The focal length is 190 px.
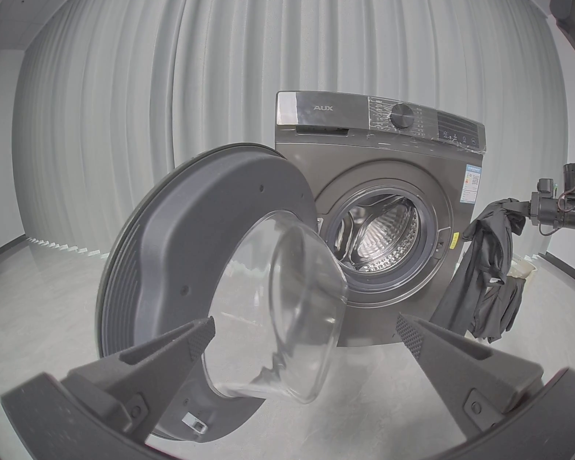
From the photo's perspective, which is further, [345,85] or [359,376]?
[345,85]

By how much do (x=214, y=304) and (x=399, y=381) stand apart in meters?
0.733

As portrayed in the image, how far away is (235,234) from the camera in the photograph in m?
0.180

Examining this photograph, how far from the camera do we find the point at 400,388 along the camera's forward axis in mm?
469

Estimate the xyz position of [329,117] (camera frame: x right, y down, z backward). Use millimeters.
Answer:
(91, -252, -378)

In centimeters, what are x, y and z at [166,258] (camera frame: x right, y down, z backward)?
(-8.3, 2.0, -11.7)

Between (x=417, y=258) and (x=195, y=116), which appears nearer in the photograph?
(x=417, y=258)

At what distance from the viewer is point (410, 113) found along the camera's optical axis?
13.47 inches

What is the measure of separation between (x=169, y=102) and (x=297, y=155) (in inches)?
35.71

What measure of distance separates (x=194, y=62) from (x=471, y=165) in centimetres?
127.2

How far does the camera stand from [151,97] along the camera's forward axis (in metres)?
0.793

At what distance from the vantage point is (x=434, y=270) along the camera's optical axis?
0.501 m

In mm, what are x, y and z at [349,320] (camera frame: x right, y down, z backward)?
(211, 315, -598)

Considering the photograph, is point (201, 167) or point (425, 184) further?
point (425, 184)

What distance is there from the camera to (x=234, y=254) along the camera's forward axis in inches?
7.18

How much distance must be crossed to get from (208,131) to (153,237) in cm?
97.4

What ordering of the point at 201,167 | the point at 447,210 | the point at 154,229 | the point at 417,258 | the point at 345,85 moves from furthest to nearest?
1. the point at 345,85
2. the point at 417,258
3. the point at 447,210
4. the point at 201,167
5. the point at 154,229

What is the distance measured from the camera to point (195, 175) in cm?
14.6

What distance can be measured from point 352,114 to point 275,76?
65.4 cm

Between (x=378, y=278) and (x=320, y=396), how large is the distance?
1.439 ft

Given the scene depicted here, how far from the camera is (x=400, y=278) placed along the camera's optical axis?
0.523m

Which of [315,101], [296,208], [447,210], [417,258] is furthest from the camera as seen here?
[417,258]

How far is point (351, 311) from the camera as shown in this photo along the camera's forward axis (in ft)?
1.906
